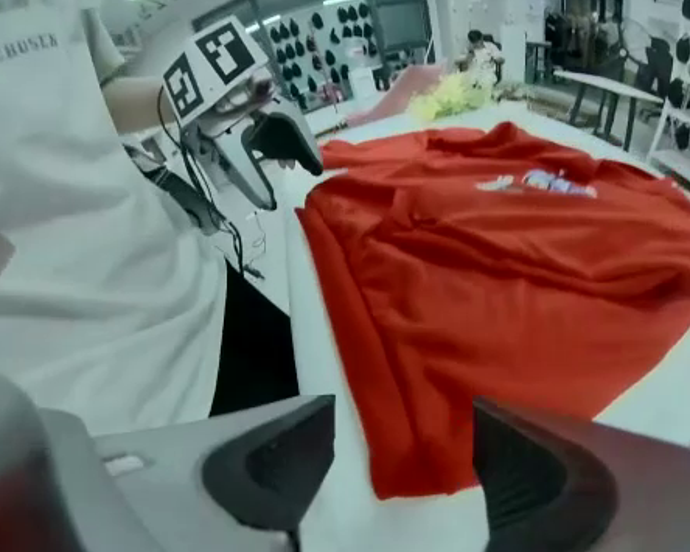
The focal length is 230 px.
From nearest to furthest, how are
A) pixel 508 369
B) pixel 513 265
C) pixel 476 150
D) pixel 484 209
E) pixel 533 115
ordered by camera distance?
pixel 508 369
pixel 513 265
pixel 484 209
pixel 476 150
pixel 533 115

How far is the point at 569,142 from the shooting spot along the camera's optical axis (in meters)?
0.279

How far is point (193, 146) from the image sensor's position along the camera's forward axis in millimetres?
236

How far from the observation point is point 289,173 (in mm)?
525

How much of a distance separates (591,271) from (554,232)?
5.3 centimetres

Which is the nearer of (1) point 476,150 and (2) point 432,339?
(2) point 432,339

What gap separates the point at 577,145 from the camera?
10.48 inches

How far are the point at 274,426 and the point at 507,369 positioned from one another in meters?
0.149

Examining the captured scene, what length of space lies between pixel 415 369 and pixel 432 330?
0.110ft

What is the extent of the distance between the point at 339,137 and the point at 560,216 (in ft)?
1.857

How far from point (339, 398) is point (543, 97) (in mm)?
4596

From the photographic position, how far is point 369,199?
30.1cm

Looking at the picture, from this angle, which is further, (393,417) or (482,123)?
(482,123)

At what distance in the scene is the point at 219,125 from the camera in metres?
0.219

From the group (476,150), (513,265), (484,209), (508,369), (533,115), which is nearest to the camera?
(508,369)

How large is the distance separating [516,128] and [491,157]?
76 mm

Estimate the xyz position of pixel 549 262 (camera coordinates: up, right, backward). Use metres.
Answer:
(0.013, 0.167, -0.148)

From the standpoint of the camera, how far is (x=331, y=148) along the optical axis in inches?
17.95

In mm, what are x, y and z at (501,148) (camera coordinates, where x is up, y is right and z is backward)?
(187, 213, -263)

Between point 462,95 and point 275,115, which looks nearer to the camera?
point 275,115

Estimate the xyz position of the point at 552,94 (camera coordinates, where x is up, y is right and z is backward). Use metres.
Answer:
(2.980, 3.061, -2.243)

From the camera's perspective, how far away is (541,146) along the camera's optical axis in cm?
23.1

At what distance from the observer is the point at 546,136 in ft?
1.023
